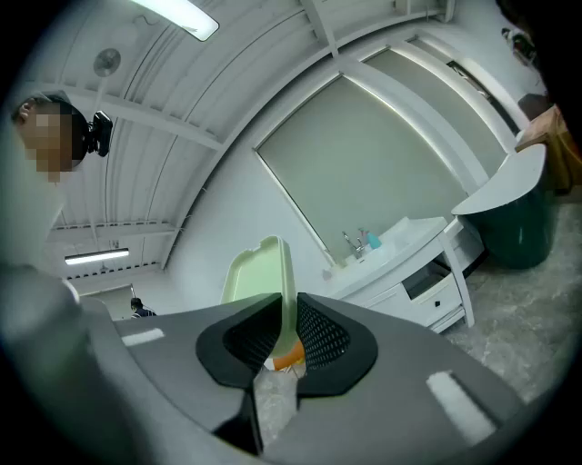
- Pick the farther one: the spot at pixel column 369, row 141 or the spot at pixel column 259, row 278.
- The spot at pixel column 369, row 141.
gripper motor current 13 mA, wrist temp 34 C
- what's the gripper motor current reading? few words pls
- 13 mA
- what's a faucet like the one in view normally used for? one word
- washing
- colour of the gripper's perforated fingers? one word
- black
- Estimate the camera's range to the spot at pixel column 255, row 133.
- 1.49 m.
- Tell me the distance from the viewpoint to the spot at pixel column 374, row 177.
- 1.16 m.
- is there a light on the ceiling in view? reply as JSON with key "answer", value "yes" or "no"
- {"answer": "yes"}
